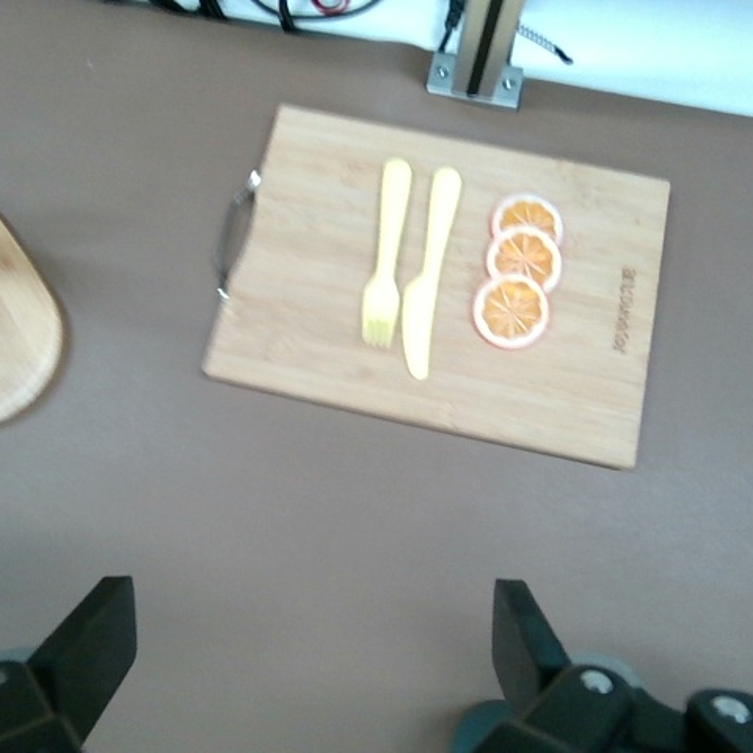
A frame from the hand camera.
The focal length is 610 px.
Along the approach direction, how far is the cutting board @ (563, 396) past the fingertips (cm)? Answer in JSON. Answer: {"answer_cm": 29.5}
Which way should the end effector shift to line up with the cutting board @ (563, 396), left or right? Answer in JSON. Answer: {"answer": "right"}
